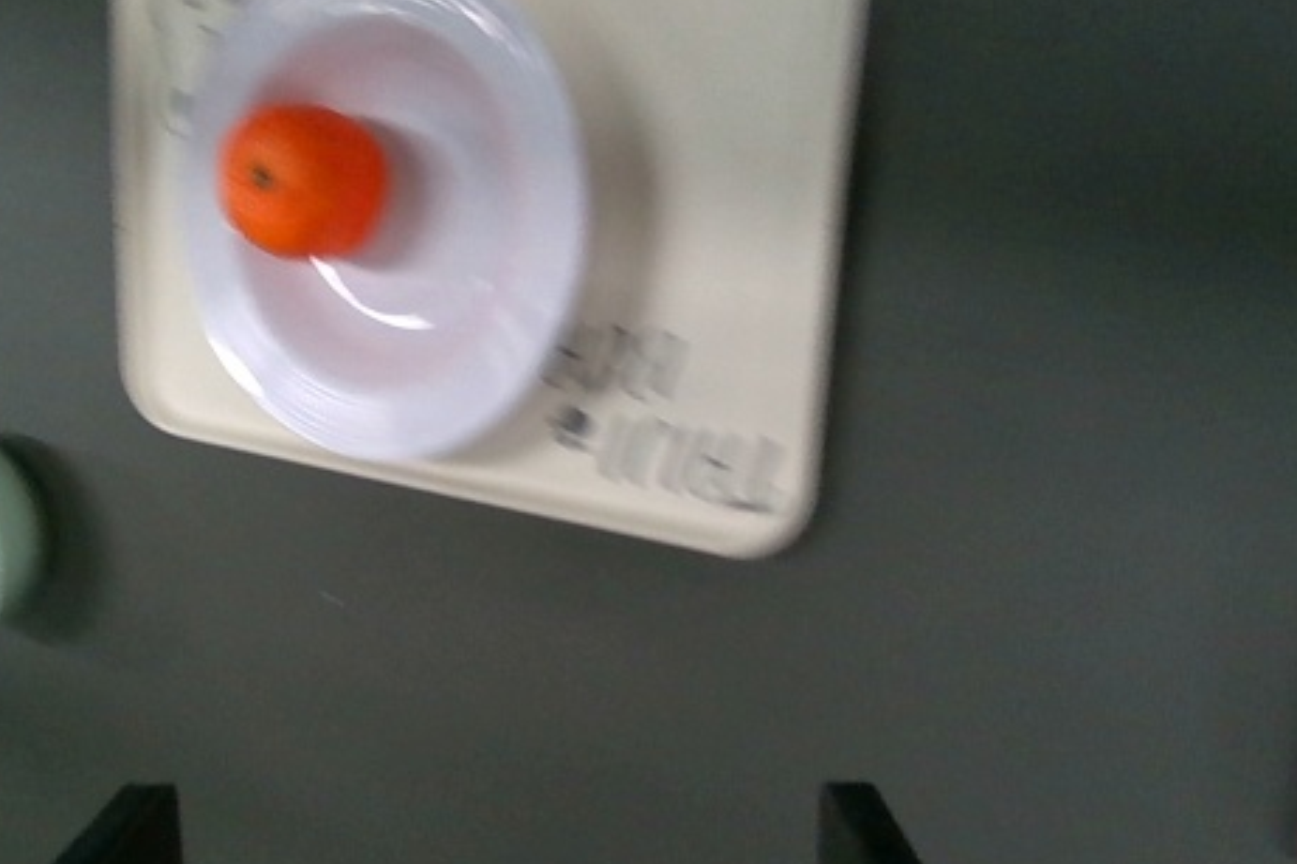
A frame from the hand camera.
How wide is the orange at (302, 173), so I know how far to open the claw?
A: 0.14 m B: 0.07 m C: 0.04 m D: 0.02 m
Answer: B: 0.07 m
Guess how far the orange at (302, 173) is from the lens.
A: 0.14 m B: 0.46 m C: 0.07 m D: 0.25 m
Answer: B: 0.46 m
